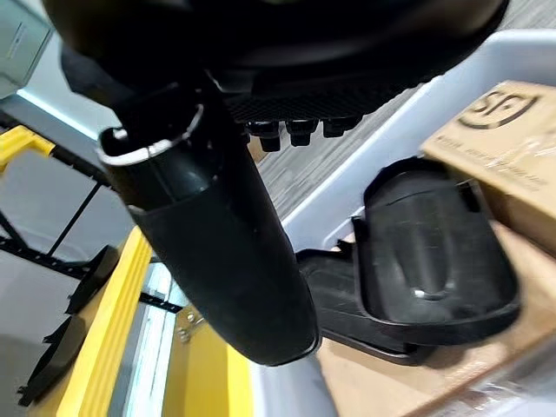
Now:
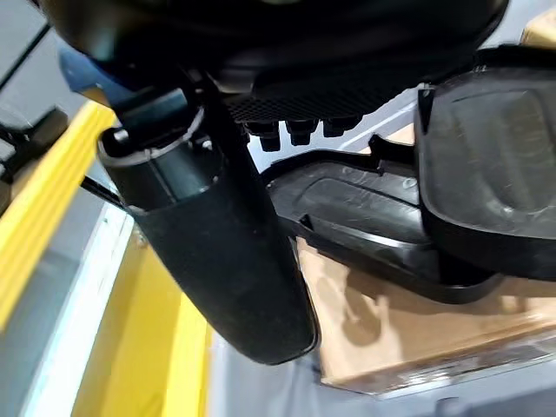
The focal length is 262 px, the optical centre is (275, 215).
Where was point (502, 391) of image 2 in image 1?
out of view
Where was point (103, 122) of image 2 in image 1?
[147, 248]
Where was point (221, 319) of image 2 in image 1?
on the gripper
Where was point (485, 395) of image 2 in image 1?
out of view
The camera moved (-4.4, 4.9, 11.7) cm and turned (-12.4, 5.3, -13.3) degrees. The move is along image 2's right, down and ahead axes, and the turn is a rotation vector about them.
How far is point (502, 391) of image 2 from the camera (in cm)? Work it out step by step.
Match in image 1: out of view, so can't triangulate
Depth ≈ 23.4 cm
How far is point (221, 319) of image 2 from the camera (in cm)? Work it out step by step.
Match in image 1: it moves with the camera, so can't triangulate
Depth ≈ 7.5 cm
